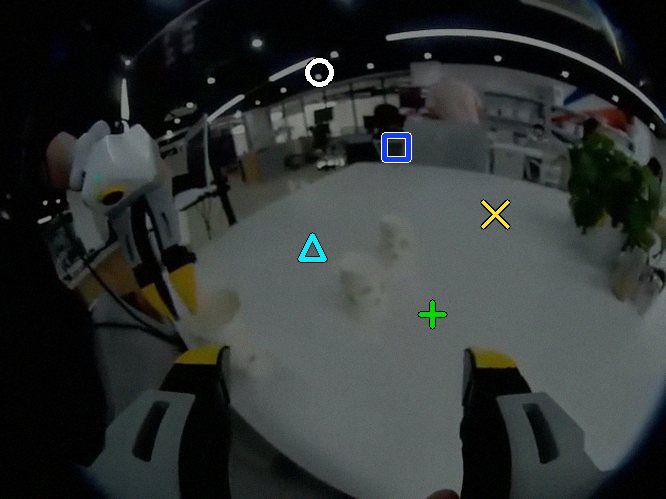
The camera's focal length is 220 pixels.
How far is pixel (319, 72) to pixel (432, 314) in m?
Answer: ~6.036 m
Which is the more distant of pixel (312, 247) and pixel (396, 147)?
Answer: pixel (396, 147)
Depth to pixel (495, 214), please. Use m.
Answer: ~0.514 m
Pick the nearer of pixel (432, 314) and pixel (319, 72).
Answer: pixel (432, 314)
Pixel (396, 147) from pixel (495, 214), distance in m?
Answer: ~1.498 m
